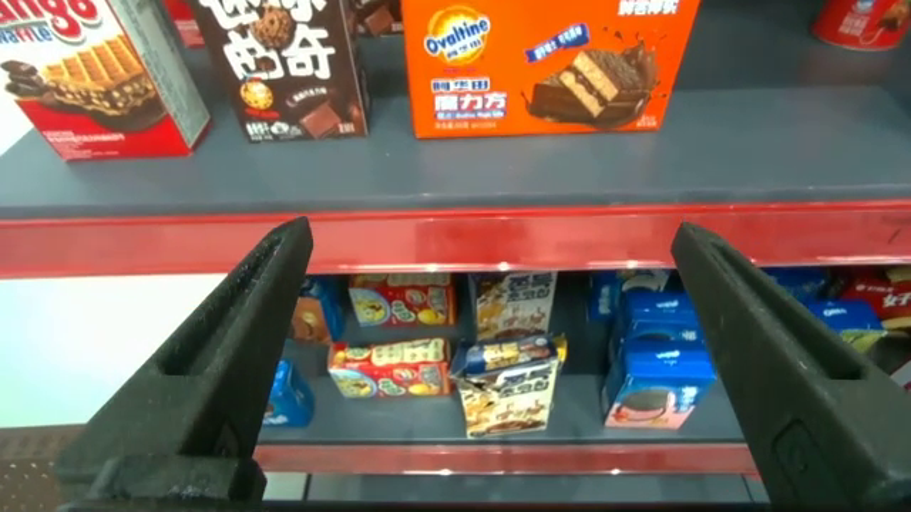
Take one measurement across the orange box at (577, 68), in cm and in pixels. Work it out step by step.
Physical span ≈ 17.0 cm
Edges: (407, 68), (676, 68)
Span in the image = 676 - 407 = 269 px
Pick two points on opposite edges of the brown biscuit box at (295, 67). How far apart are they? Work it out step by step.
Physical span ≈ 8.9 cm
Edges: (218, 71), (358, 65)
Span in the image = √((358 - 218)² + (71 - 65)²) = 140 px
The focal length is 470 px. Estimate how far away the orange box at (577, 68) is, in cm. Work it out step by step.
Distance = focal length × physical span / span in the image = 470 × 17.0 / 269 = 29.7 cm
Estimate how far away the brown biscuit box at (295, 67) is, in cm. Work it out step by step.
Distance = focal length × physical span / span in the image = 470 × 8.9 / 140 = 29.9 cm
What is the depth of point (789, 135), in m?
0.323
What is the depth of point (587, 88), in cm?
30.3
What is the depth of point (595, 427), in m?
0.605
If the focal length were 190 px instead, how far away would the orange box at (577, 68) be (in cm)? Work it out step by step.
Distance = focal length × physical span / span in the image = 190 × 17.0 / 269 = 12.0 cm
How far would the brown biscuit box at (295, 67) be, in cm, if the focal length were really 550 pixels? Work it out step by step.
Distance = focal length × physical span / span in the image = 550 × 8.9 / 140 = 35.0 cm
